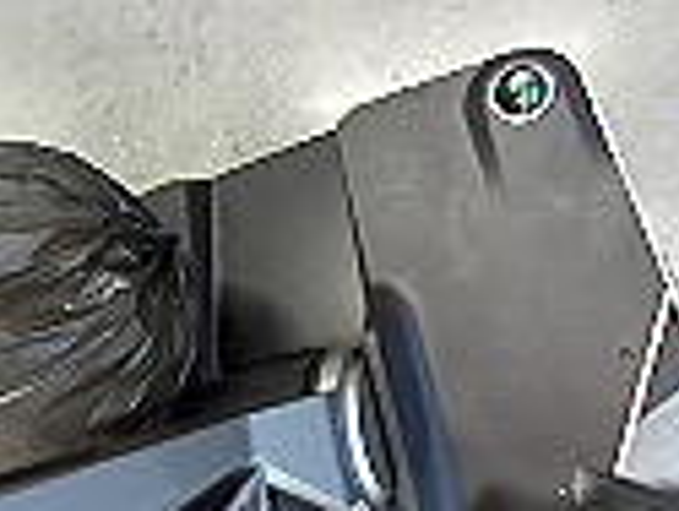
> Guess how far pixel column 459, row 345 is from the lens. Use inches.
Roughly 16 in.
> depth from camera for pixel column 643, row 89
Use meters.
About 0.63 m.
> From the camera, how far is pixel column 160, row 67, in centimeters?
93 cm from the camera.
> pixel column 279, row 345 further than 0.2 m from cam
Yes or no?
yes
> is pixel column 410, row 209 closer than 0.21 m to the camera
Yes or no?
no
